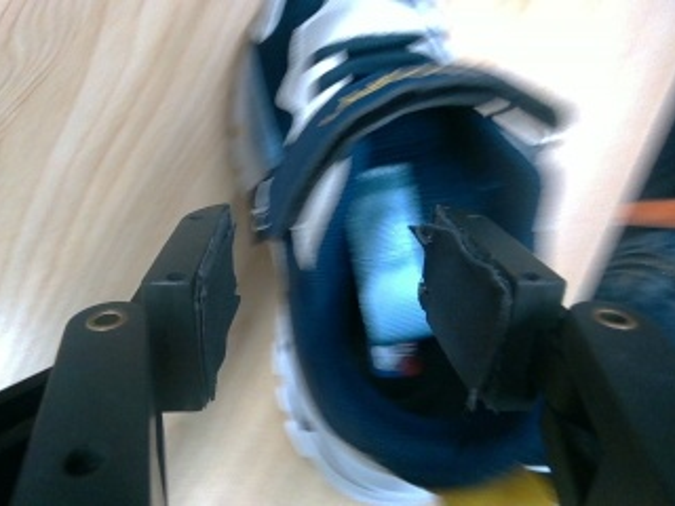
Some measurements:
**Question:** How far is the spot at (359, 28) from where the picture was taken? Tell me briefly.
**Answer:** Estimated at 15cm.

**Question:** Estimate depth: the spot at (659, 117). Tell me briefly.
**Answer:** About 24cm from the camera.

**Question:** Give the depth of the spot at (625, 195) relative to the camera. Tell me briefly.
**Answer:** It's roughly 23cm from the lens.

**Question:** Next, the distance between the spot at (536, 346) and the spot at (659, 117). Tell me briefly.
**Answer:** That's roughly 21cm.

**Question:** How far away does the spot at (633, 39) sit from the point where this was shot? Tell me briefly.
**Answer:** About 24cm.

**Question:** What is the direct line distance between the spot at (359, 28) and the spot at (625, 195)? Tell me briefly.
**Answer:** The distance is about 15cm.

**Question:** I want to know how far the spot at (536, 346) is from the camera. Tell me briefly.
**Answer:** It's about 8cm away.

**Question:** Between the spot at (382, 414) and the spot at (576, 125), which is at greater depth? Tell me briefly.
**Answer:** Farther: the spot at (576, 125)

